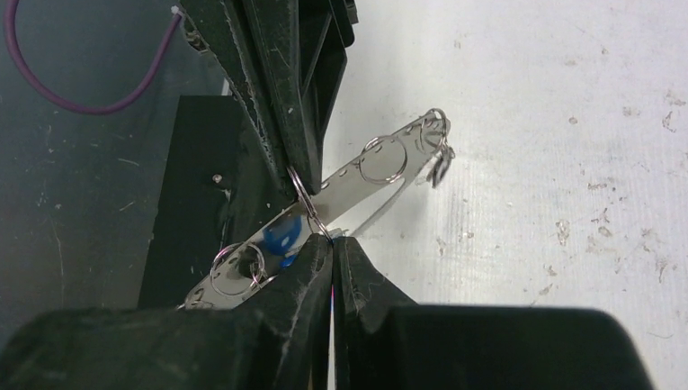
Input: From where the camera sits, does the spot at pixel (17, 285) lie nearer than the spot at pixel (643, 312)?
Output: nope
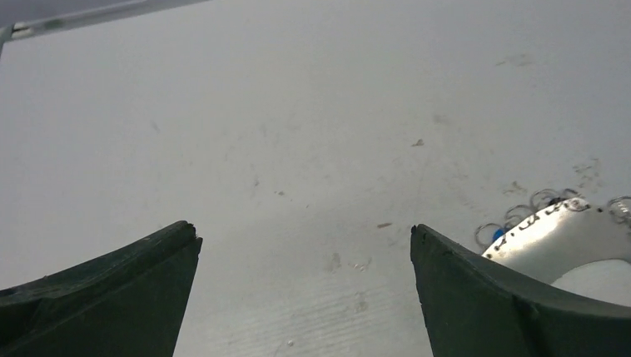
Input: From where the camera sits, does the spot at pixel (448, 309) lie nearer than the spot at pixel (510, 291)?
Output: nope
